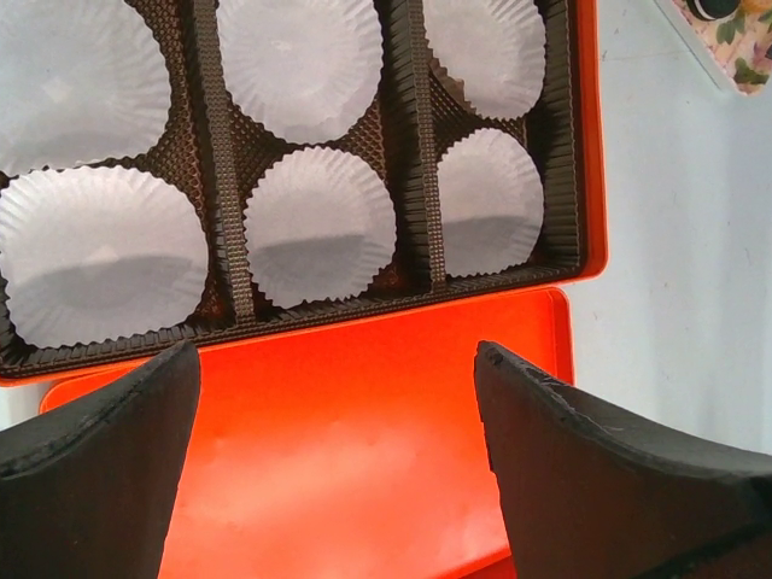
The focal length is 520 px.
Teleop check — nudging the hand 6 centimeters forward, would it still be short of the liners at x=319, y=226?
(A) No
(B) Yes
B
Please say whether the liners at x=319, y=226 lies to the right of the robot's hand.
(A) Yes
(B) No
B
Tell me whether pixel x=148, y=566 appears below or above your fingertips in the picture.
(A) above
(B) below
B
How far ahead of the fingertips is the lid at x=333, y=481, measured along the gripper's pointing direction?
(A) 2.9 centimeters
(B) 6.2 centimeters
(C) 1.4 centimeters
A
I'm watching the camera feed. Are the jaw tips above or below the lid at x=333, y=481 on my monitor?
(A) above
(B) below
A
